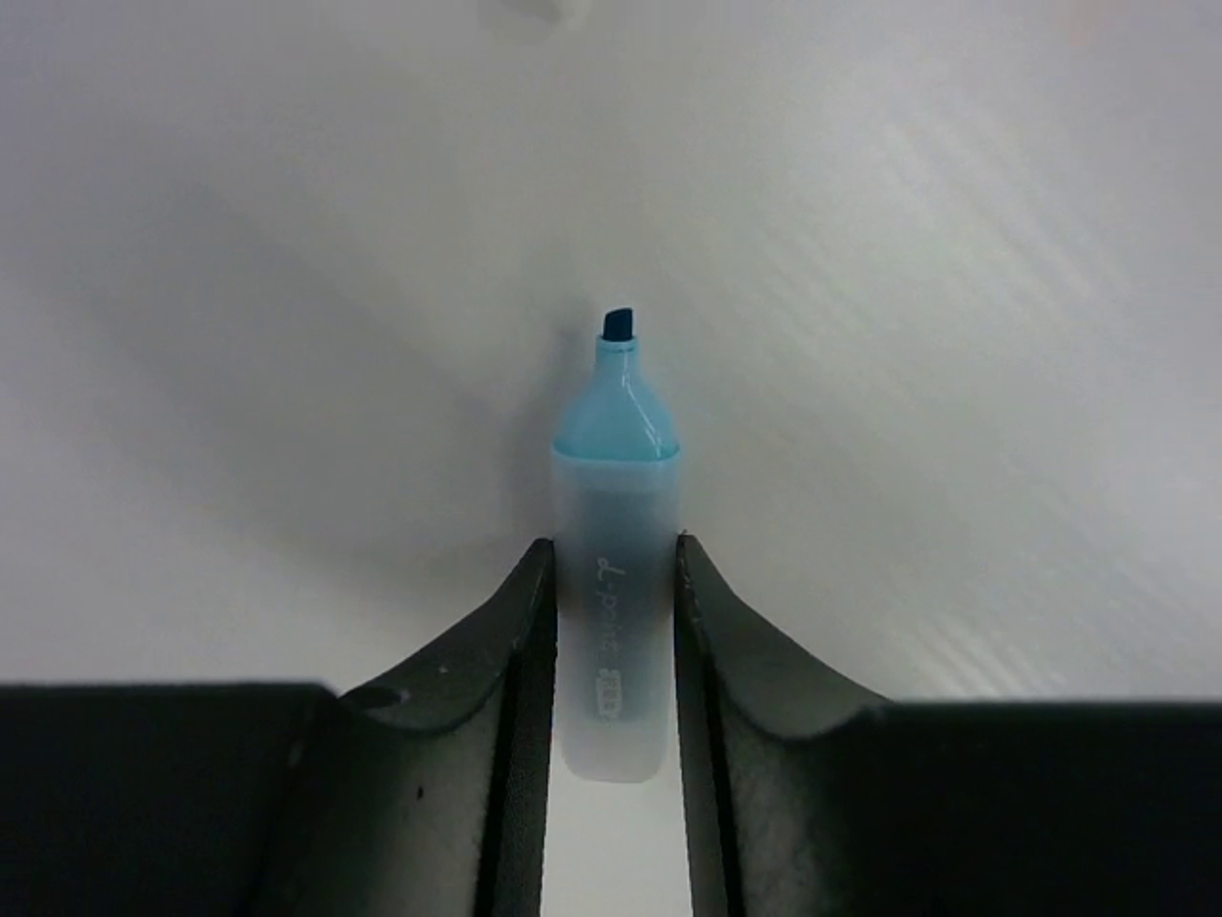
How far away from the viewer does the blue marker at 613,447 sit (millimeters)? approx. 127 millimeters
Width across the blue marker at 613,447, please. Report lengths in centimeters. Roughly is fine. approx. 2 centimeters
